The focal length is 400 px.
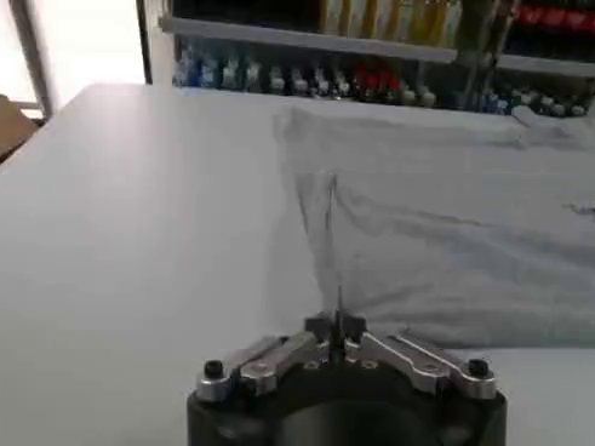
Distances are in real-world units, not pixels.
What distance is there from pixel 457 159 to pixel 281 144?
191 mm

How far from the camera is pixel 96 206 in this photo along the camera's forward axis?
300 millimetres

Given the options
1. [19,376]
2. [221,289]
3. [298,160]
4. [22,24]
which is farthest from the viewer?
[22,24]

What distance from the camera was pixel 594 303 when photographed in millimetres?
260

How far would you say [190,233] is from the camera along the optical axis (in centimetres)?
28.7

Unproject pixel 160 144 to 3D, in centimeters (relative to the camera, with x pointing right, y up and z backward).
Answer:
(-13.1, 7.5, -38.8)

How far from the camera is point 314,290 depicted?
0.25 m

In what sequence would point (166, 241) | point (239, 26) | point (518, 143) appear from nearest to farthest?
point (166, 241), point (518, 143), point (239, 26)

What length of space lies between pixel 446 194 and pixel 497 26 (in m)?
0.97

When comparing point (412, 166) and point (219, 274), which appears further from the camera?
point (412, 166)

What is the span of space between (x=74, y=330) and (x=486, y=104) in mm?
1464

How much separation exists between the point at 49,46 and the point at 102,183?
179.6 centimetres

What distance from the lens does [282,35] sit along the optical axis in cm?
114.4

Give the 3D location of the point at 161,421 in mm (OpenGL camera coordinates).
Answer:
(-60, -88, -178)

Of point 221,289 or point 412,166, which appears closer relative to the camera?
point 221,289

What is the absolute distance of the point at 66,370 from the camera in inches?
7.62

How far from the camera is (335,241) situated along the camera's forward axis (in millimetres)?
292

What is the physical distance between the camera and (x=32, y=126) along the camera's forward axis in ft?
5.77

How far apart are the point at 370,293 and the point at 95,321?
0.517 ft

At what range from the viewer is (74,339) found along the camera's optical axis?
207 millimetres

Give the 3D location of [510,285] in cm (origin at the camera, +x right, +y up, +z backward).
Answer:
(14.5, -4.2, -26.5)

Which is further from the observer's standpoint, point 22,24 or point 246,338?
point 22,24

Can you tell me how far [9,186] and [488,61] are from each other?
1.21 metres
